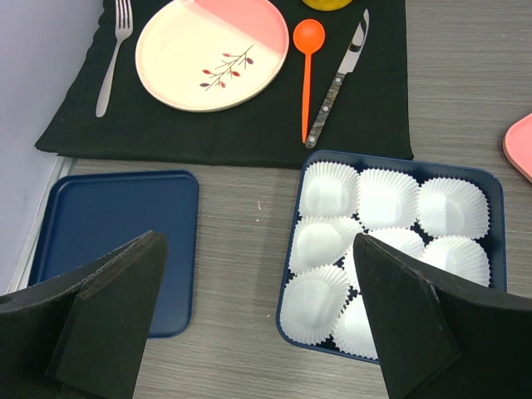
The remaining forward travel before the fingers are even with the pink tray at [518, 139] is 7.9in.
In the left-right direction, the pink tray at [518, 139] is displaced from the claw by 11.3in right.
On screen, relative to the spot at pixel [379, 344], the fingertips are higher.
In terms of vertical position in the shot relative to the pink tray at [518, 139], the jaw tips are further down.
